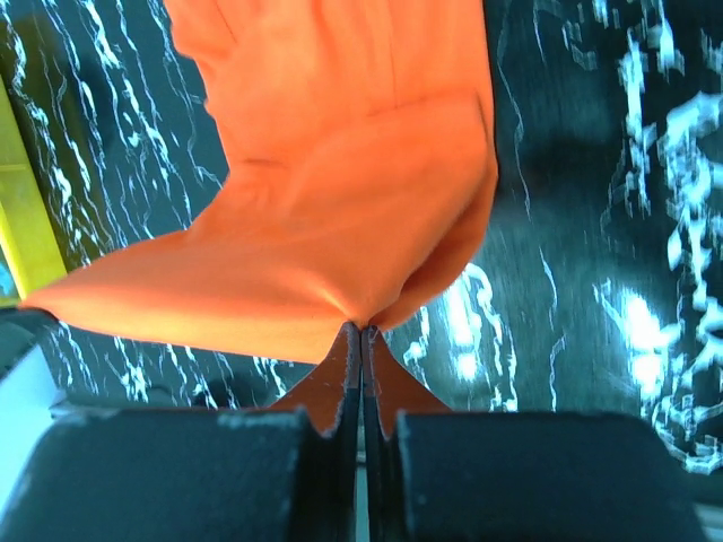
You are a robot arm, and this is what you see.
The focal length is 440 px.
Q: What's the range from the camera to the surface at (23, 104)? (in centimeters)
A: 52.2 centimetres
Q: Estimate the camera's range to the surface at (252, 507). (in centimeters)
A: 3.0 centimetres
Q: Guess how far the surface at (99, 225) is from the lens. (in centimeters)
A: 51.5 centimetres
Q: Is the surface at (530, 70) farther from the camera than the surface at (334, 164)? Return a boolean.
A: false
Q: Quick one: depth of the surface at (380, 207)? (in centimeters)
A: 26.9 centimetres
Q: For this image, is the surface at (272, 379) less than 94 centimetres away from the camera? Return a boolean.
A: true
